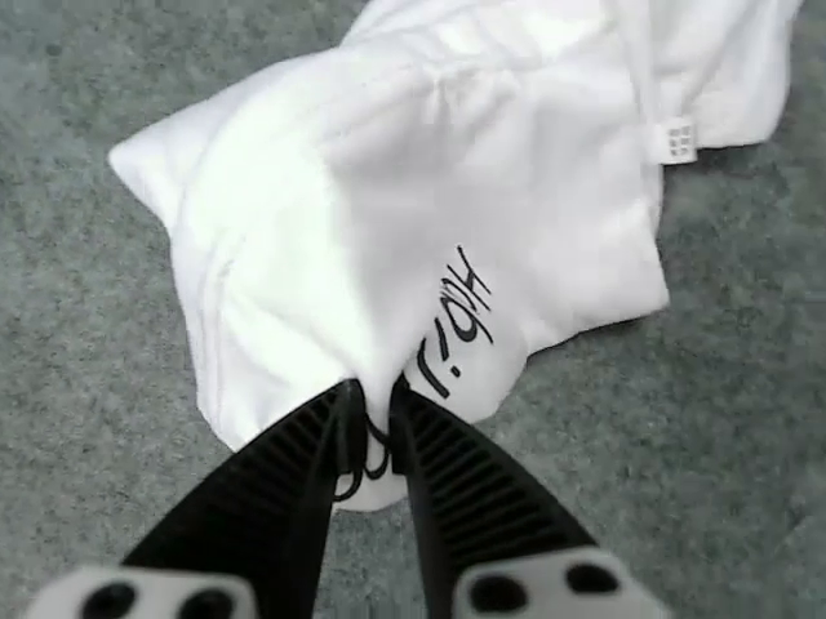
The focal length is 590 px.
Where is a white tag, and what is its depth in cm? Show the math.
Position in the image: (675, 136)
Edge pixels: (672, 119), (676, 163)
Size in the image = √((676 - 672)² + (163 - 119)²) = 44 px
True size ≈ 1.3 cm
Distance = focal length · true size / size in the image = 590 · 1.3 / 44 = 17.4 cm
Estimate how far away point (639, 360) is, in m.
0.22
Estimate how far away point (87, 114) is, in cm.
19.8
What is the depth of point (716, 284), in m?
0.21
